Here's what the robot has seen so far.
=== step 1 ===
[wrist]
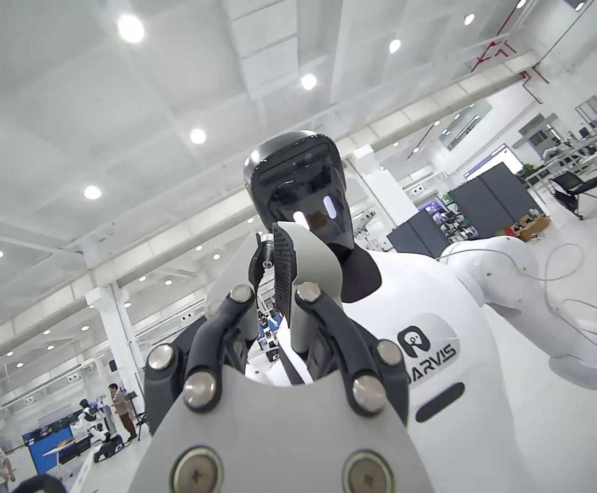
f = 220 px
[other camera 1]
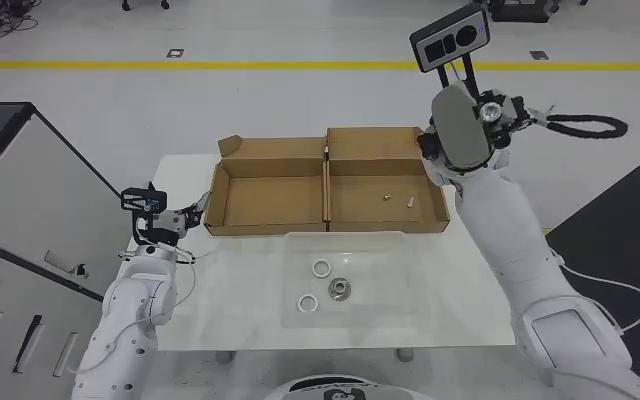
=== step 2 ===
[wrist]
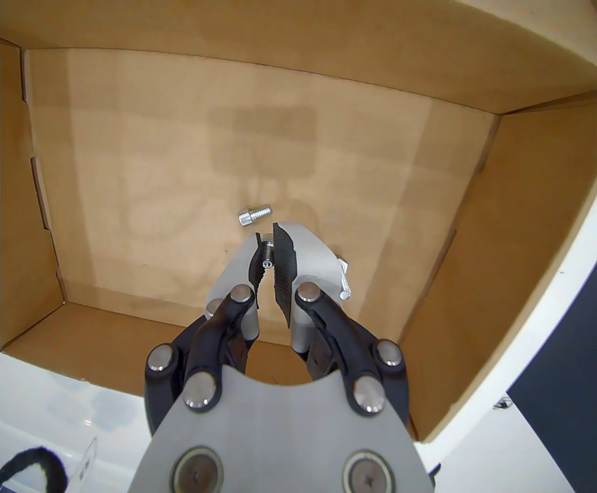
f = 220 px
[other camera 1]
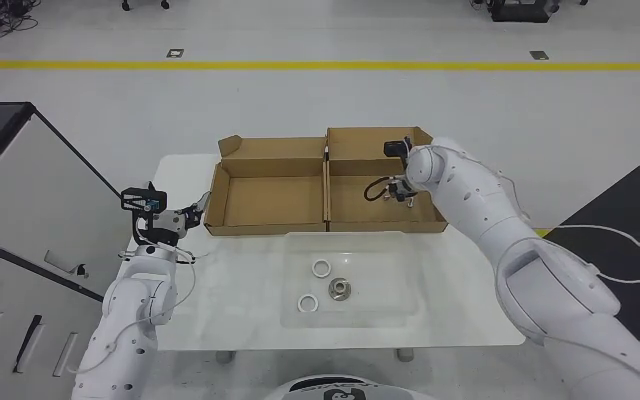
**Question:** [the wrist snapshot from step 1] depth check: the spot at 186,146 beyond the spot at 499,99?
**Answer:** No

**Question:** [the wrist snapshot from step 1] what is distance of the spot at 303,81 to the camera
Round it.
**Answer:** 3.2 m

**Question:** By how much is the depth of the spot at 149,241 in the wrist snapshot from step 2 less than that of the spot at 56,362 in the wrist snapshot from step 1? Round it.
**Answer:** 5.2 m

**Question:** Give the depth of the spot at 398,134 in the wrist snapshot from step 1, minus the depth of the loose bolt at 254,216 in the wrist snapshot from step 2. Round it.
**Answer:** 4.5 m

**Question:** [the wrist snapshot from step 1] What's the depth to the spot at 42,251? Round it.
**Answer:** 3.6 m

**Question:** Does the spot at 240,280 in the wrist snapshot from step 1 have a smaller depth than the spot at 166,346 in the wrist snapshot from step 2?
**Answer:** No

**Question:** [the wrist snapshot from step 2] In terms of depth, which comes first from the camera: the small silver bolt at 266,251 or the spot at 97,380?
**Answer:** The small silver bolt at 266,251

